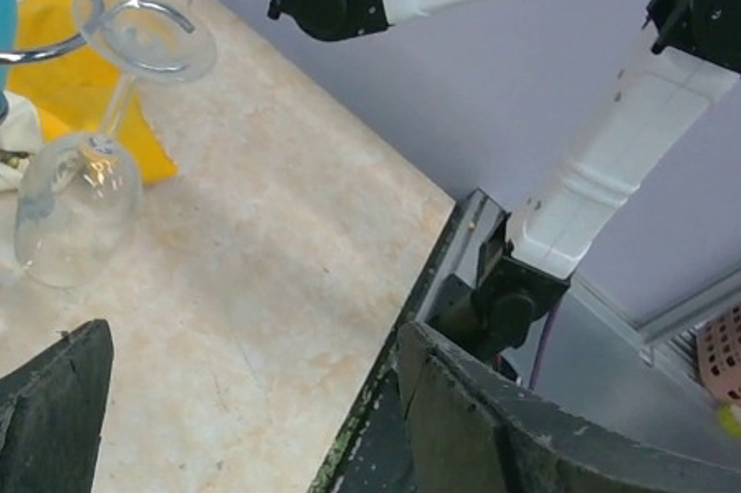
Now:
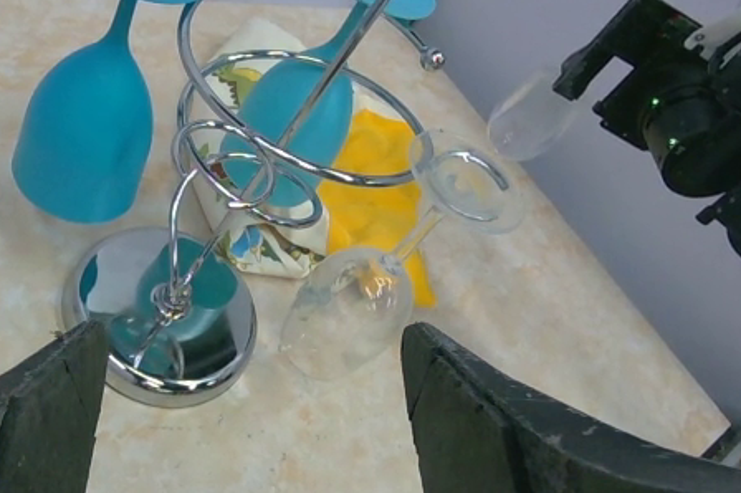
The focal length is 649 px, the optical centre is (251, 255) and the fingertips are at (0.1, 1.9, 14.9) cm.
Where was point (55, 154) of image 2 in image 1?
out of view
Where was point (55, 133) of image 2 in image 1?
out of view
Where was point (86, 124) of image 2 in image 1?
out of view
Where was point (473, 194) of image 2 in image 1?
[158, 44]
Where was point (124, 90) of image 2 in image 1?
out of view
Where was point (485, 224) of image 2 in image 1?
[180, 74]
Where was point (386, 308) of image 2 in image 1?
[114, 191]
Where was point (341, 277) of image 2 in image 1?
[60, 172]
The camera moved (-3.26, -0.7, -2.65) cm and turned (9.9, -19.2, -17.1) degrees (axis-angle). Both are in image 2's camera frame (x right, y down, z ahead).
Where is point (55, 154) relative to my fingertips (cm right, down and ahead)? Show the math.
Match in image 1: out of view, so can't triangulate
Estimated depth ≈ 37.8 cm
Right of the camera = (x - centre x) · depth / focal length = (55 - 251) · 37.8 / 649 = -11.4 cm
Down from the camera = (y - centre y) · depth / focal length = (154 - 255) · 37.8 / 649 = -5.9 cm
From the fingertips = (right, down, depth) - fingertips = (-11.4, -5.9, 37.8) - (0.1, 1.9, 14.9) = (-11.5, -7.8, 22.9) cm
Between the fingers? no
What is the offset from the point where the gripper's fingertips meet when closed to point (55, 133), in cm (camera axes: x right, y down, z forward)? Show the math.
Match in image 1: out of view, so can't triangulate
Estimated depth ≈ 37.1 cm
Right of the camera ≈ -11.3 cm
Down from the camera ≈ -7.1 cm
From the fingertips = (right, down, depth) - fingertips = (-11.3, -7.1, 37.1) - (0.1, 1.9, 14.9) = (-11.4, -9.0, 22.2) cm
Between the fingers? no
